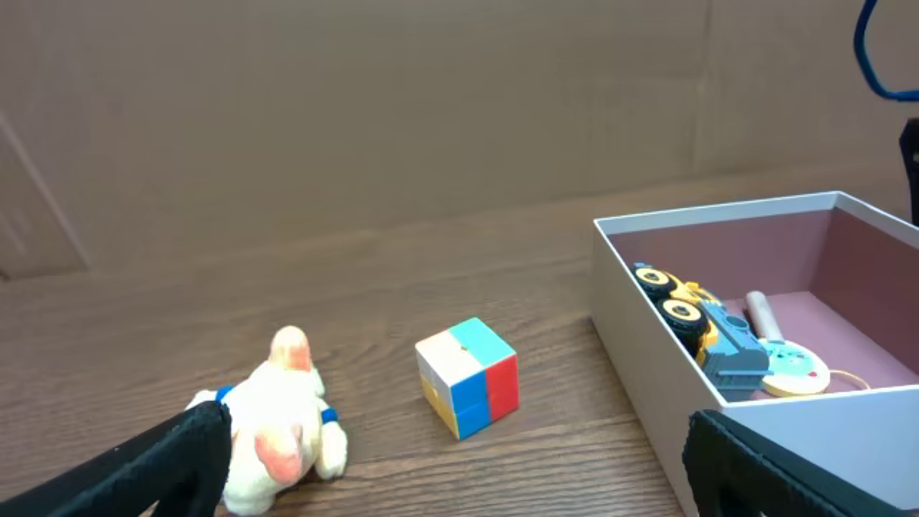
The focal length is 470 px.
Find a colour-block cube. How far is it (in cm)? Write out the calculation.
Location: (467, 359)
Endpoints: (448, 330), (493, 420)
Apparent size = √((493 - 448)² + (420 - 330)²) = 101 px
Physical size ≈ 6.5 cm
Depth = focal length × physical size / apparent size = 470 × 6.5 / 101 = 30.2 cm
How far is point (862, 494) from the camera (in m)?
0.062
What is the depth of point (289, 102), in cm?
52.6
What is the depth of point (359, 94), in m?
0.532
